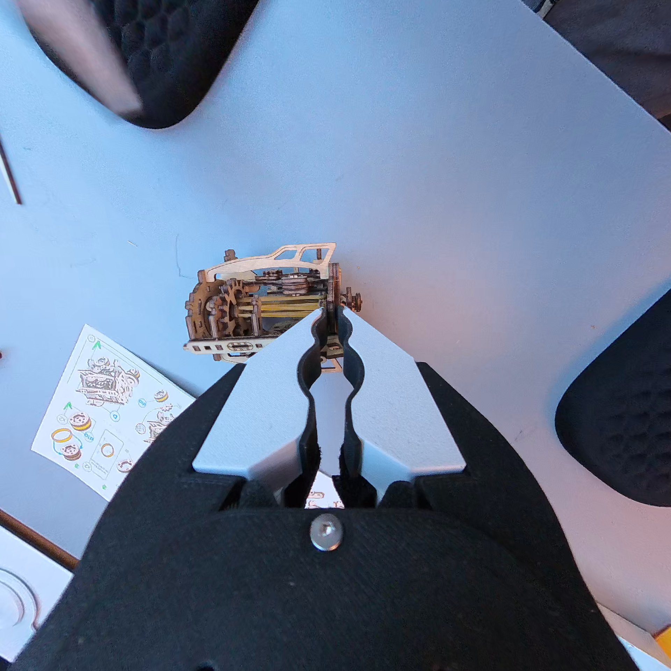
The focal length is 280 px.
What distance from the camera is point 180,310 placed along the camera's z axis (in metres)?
0.225

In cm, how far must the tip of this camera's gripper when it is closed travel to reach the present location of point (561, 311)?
17.1

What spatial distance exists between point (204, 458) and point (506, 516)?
6.6 cm

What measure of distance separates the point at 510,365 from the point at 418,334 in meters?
0.073

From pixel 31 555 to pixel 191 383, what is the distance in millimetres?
266

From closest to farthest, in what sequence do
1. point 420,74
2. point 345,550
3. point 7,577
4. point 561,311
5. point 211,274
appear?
point 345,550
point 211,274
point 420,74
point 561,311
point 7,577

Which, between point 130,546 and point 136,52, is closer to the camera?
point 130,546

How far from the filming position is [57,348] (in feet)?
0.789

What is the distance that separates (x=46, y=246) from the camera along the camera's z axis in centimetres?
22.3

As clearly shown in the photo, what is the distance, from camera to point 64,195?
0.702ft

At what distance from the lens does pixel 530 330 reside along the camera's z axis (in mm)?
207

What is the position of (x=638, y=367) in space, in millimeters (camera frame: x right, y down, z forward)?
(202, 21, 188)

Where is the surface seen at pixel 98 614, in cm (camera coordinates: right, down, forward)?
(-3.5, 4.1, 4.1)

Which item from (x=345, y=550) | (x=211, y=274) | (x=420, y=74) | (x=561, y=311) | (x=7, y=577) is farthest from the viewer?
(x=7, y=577)

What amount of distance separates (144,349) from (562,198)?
330mm

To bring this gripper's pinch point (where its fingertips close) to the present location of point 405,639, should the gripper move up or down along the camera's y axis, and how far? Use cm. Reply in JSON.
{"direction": "down", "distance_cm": 5.7}

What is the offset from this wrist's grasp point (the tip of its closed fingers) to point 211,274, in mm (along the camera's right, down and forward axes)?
(-69, -20, 6)

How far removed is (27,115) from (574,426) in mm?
456

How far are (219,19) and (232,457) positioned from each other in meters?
0.248

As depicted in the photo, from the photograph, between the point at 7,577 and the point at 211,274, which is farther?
the point at 7,577

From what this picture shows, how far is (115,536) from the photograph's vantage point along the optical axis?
0.053 metres

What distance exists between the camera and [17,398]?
0.831 feet

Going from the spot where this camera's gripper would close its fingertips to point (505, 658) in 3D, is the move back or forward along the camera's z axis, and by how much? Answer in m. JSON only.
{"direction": "back", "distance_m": 0.115}

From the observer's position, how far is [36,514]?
279mm

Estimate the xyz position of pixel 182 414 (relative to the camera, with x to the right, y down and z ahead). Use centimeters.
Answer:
(-4.2, 2.2, 7.8)

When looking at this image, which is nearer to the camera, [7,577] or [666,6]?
[666,6]

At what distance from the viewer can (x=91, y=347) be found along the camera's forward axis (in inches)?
9.37
